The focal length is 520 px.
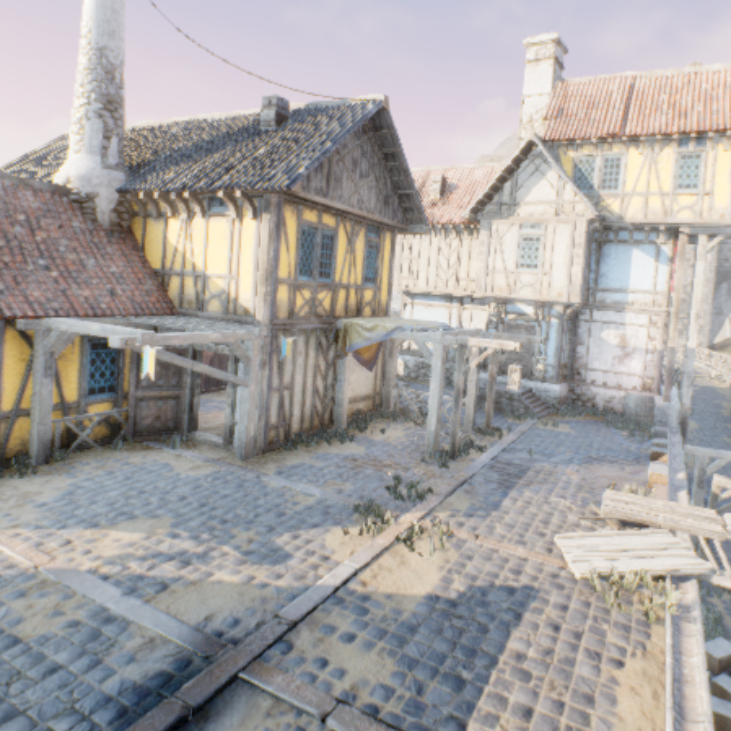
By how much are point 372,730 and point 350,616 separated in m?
1.66

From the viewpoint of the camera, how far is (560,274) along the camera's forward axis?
1805 centimetres

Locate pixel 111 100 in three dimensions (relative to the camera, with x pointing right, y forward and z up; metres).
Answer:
(-6.23, 12.84, 6.62)

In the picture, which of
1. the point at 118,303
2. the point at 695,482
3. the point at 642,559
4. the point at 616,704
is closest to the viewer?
the point at 616,704

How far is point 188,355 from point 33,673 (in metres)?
8.00

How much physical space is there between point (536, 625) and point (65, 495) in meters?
7.94

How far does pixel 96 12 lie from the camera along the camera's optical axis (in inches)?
489

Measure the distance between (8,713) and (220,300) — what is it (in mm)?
8474

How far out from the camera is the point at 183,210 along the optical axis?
493 inches

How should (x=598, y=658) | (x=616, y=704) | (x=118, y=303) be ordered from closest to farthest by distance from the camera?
(x=616, y=704) → (x=598, y=658) → (x=118, y=303)

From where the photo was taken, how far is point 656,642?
6364 mm

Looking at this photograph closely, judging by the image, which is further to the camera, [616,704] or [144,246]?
[144,246]

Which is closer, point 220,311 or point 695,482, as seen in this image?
point 220,311

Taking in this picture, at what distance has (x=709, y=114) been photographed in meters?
15.6

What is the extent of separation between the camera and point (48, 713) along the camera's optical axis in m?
5.22

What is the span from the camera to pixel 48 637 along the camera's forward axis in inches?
244

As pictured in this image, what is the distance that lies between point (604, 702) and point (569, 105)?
19548mm

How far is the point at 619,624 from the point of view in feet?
21.9

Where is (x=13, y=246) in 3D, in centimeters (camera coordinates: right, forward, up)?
(-708, 1103, 249)

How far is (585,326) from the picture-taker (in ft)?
61.7

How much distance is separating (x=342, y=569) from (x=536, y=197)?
1569 centimetres

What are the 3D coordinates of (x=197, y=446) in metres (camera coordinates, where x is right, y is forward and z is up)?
(-3.82, 12.71, -1.79)
